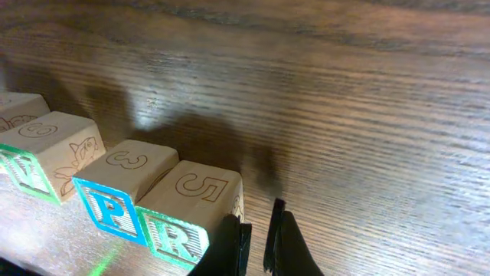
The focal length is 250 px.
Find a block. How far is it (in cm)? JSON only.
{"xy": [50, 146], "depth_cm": 10.4}
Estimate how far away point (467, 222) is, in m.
0.08
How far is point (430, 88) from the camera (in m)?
0.07
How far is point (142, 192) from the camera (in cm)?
9.1
